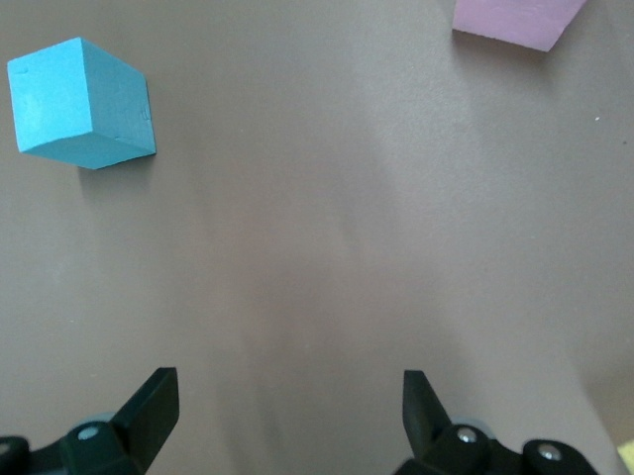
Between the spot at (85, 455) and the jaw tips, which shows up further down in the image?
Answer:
In the image, the spot at (85, 455) appears further down.
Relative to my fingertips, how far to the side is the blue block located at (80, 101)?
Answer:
It's 13.7 centimetres to the left.
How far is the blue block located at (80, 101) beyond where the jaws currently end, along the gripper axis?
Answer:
The blue block located at (80, 101) is 9.0 centimetres ahead.
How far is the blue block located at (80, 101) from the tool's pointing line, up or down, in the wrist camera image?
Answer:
13.6 centimetres up in the tool frame.
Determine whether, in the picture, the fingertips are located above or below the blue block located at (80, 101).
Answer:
In the picture, the fingertips are below the blue block located at (80, 101).
